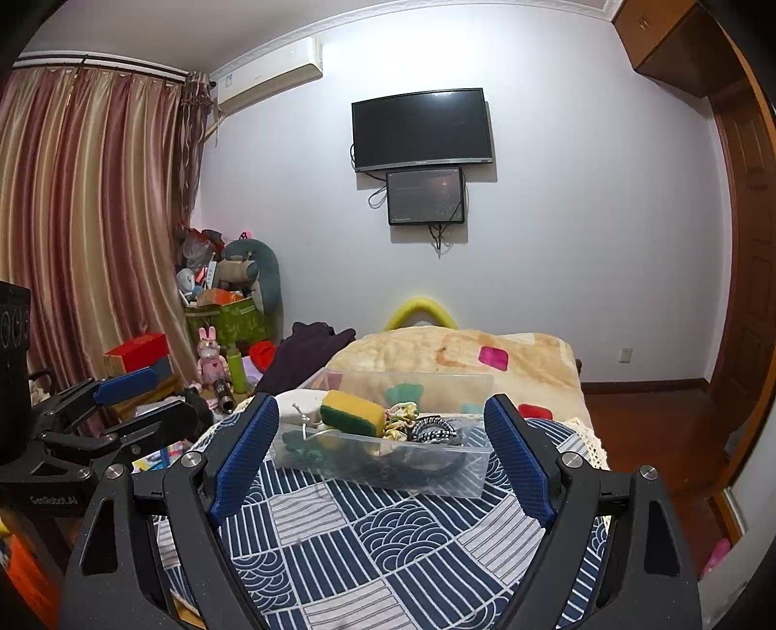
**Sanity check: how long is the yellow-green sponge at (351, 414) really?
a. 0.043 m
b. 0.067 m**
b

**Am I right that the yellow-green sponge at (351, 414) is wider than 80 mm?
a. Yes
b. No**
b

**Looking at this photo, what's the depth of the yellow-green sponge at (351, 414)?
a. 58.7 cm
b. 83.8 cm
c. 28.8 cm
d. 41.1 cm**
c

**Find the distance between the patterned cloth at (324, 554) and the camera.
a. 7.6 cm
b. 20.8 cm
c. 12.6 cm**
b

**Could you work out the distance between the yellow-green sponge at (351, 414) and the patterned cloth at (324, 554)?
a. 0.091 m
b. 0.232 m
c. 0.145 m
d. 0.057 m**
c

